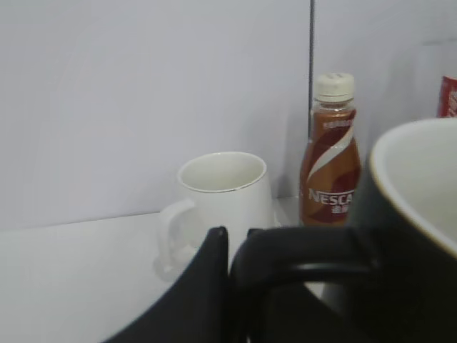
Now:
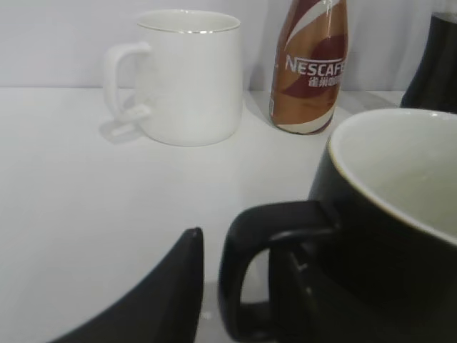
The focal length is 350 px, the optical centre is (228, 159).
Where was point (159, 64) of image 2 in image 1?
[202, 216]
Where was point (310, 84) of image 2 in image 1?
[333, 211]
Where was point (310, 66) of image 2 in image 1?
[331, 197]
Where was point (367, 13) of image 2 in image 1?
[377, 124]
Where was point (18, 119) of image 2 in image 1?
[85, 259]
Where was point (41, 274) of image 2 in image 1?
out of view
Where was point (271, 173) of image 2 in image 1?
hidden
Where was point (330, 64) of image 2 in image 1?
[349, 194]
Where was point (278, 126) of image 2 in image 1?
hidden
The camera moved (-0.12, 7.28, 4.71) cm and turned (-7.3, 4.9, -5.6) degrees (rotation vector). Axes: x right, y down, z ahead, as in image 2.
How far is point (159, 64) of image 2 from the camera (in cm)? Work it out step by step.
Same point in image 1: (202, 216)
Lens distortion: small
Without the rotation = (202, 216) rotated by (7.3, -4.9, 5.6) degrees = (169, 167)
Shift in y = 167 - 64 = 103 px
Pixels from centre = 167 - 159 = 8 px
Depth = (focal length * move down - pixels from centre * move ahead) / shift = (350 * 7.28 - 8 * 4.71) / 103 = (2548 - 37.68) / 103 = 2510.32 / 103 = 24.4 cm
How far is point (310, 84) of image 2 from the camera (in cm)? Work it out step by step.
Same point in image 1: (333, 211)
Lens distortion: small
Without the rotation = (333, 211) rotated by (7.3, -4.9, 5.6) degrees = (297, 174)
Shift in y = 174 - 84 = 90 px
Pixels from centre = 174 - 159 = 15 px
Depth = (focal length * move down - pixels from centre * move ahead) / shift = (350 * 7.28 - 15 * 4.71) / 90 = (2548 - 70.65) / 90 = 2477.35 / 90 = 27.5 cm
